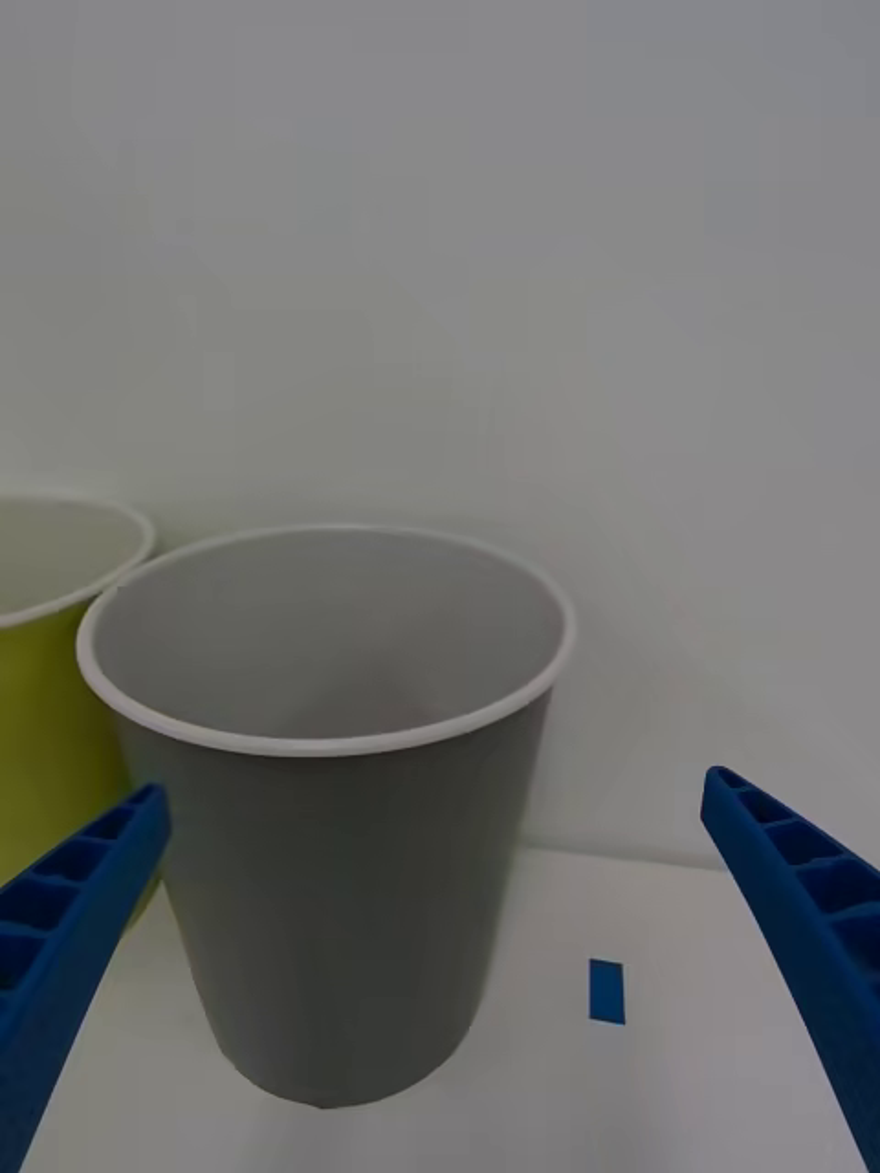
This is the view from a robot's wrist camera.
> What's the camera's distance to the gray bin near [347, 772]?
I'd estimate 233 mm.
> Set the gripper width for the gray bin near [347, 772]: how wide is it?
Somewhere near 165 mm.
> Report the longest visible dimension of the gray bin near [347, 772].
Around 279 mm, longest side.
